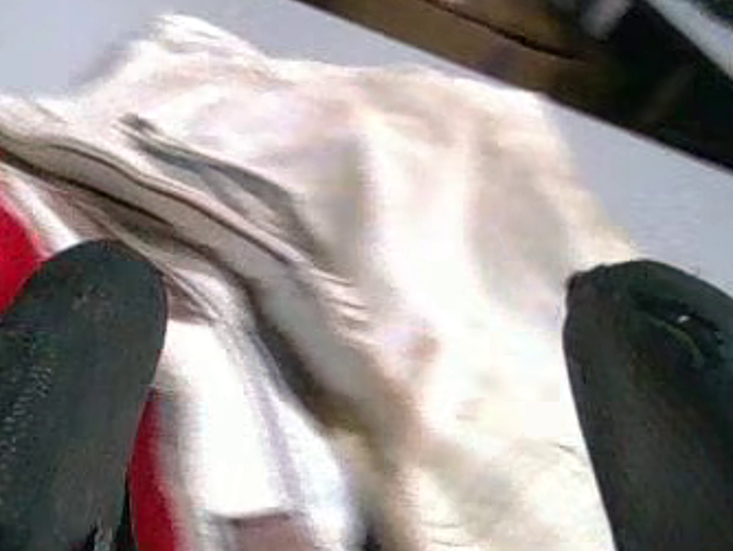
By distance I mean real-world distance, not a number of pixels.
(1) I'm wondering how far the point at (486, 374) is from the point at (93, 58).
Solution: 0.207 metres.
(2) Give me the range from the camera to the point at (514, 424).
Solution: 0.286 metres.
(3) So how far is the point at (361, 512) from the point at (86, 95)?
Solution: 0.203 metres.
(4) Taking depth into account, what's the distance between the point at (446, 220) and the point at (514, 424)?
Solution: 0.108 metres.
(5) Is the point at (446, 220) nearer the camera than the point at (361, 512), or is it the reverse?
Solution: The point at (361, 512).
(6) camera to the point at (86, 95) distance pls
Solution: 0.327 metres.
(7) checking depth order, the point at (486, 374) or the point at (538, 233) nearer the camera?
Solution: The point at (486, 374).
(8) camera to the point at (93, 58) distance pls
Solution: 0.362 metres.
